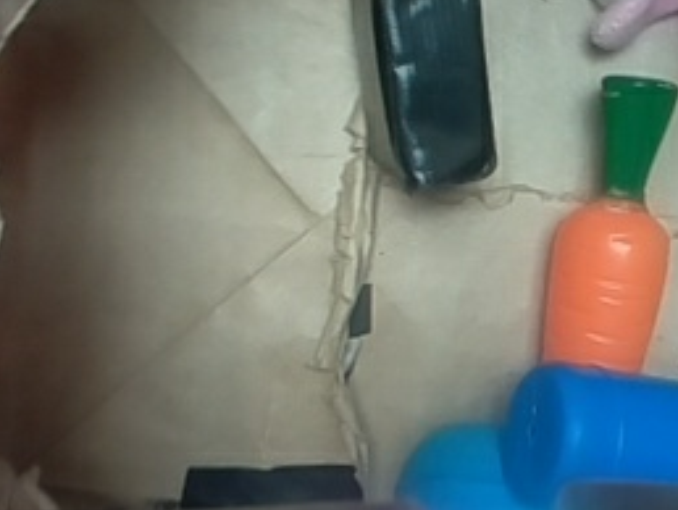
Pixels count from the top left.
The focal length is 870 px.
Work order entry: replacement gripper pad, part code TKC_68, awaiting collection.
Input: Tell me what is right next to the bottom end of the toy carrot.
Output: A bright blue rounded object is right next to the carrot's bottom end.
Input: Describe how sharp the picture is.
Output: The picture is somewhat soft and grainy, without crisp fine detail.
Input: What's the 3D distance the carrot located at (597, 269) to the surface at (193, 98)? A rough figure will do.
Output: 12 cm
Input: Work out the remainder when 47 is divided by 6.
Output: The remainder is 5.
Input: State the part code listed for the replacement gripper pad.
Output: The part code for the replacement gripper pad is TKC_68.
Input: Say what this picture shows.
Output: It shows a creased, torn brown paper-like surface with an orange toy carrot, blue rounded objects, a glossy black object and part of something pink on it.
